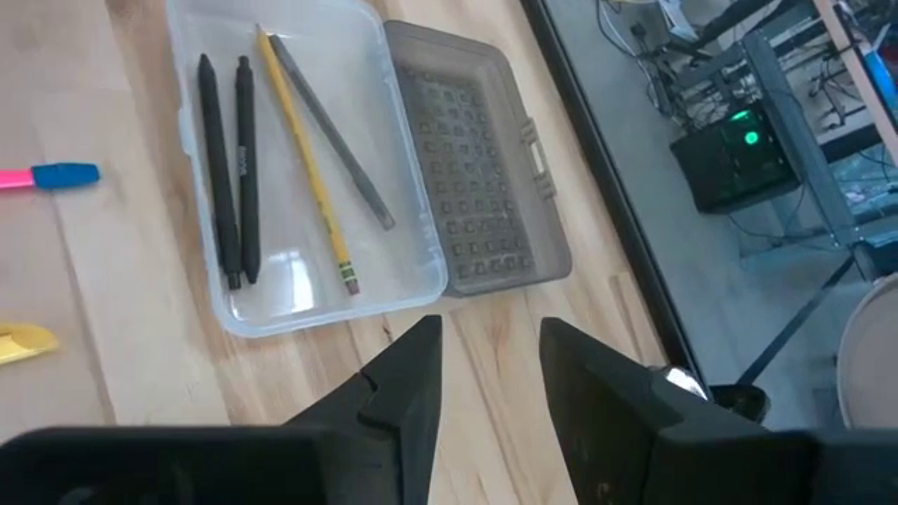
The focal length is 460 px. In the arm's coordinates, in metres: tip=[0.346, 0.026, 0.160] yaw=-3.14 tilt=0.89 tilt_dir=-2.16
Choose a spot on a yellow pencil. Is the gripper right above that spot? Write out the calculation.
Yellow pencil: at (300, 138)
Going straight down, the gripper lands at: (283, 378)
Offset right in the picture ≈ -0.010 m (as if seen from straight overhead; perspective puts the point's pixel right of the landing spot)
Offset up in the picture ≈ 0.147 m
Picture right, in the arm's axes = (cos(yaw), sin(yaw)) = (cos(-3.14), sin(-3.14)) = (-1.000, -0.002)
Picture up, in the arm's axes = (-sin(yaw), cos(yaw)) = (0.002, -1.000)
Move = offset right × picture right + offset up × picture up = -0.010 × (-1.000, -0.002) + 0.147 × (0.002, -1.000) = (0.010, -0.147) m
New position = tip + move = (0.346, 0.026) + (0.010, -0.147) = (0.356, -0.121) m
Distance to move = √(0.010² + (-0.147)²) = 0.147 m
Lined up (within 0.02 m)? 0.147 ≥ 0.02, so no
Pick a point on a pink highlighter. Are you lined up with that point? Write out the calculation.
Pink highlighter: at (58, 176)
Going straight down, the gripper lands at: (283, 378)
Offset right in the picture ≈ -0.117 m
Offset up in the picture ≈ 0.086 m
Picture right, in the arm's axes = (cos(yaw), sin(yaw)) = (cos(-3.14), sin(-3.14)) = (-1.000, -0.002)
Picture up, in the arm's axes = (-sin(yaw), cos(yaw)) = (0.002, -1.000)
Move = offset right × picture right + offset up × picture up = -0.117 × (-1.000, -0.002) + 0.086 × (0.002, -1.000) = (0.117, -0.086) m
New position = tip + move = (0.346, 0.026) + (0.117, -0.086) = (0.463, -0.060) m
Distance to move = √(0.117² + (-0.086)²) = 0.145 m
Lined up (within 0.02 m)? 0.145 ≥ 0.02, so no
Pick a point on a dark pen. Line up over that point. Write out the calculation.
Dark pen: at (222, 198)
Going straight down, the gripper lands at: (283, 378)
Offset right in the picture ≈ -0.047 m
Offset up in the picture ≈ 0.094 m
Picture right, in the arm's axes = (cos(yaw), sin(yaw)) = (cos(-3.14), sin(-3.14)) = (-1.000, -0.002)
Picture up, in the arm's axes = (-sin(yaw), cos(yaw)) = (0.002, -1.000)
Move = offset right × picture right + offset up × picture up = -0.047 × (-1.000, -0.002) + 0.094 × (0.002, -1.000) = (0.047, -0.094) m
New position = tip + move = (0.346, 0.026) + (0.047, -0.094) = (0.393, -0.068) m
Distance to move = √(0.047² + (-0.094)²) = 0.105 m
Lined up before the move (within 0.02 m)? 0.105 ≥ 0.02, so no
